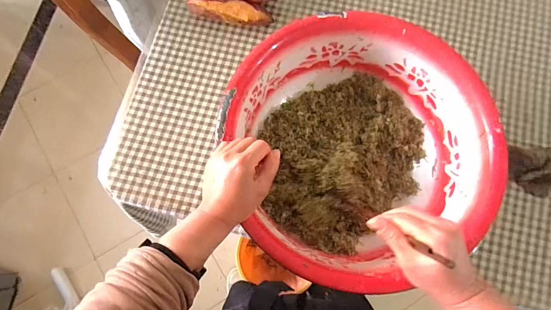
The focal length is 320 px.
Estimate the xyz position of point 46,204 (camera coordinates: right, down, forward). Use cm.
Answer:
(-97.1, 20.9, 131.1)

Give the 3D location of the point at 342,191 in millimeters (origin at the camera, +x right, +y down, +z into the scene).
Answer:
(103, 56, 493)

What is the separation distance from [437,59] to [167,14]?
0.49 meters

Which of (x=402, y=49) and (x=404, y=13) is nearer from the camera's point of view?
(x=402, y=49)

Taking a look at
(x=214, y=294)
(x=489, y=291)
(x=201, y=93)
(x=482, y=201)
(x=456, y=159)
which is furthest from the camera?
(x=214, y=294)

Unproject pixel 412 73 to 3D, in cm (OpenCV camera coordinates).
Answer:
(22.1, -13.1, 53.3)

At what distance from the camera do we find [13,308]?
1.18 m

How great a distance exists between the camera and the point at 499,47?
25.38 inches

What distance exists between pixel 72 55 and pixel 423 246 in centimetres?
194.7

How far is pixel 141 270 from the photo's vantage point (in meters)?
0.30

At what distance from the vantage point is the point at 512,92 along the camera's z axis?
622 millimetres

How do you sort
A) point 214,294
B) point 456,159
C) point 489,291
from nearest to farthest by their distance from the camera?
1. point 489,291
2. point 456,159
3. point 214,294

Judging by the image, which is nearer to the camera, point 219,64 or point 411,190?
point 411,190

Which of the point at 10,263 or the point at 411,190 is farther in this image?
the point at 10,263

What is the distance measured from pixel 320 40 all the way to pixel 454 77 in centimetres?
20.5

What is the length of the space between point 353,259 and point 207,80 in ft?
1.31

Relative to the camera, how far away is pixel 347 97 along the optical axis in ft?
1.87

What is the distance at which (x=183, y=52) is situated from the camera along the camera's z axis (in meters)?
0.61

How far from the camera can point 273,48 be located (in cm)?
47.6

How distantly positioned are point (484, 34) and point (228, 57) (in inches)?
19.67

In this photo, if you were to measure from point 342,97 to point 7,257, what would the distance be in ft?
4.85

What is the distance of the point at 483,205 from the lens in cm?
43.9

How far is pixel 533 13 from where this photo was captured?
66.3 centimetres
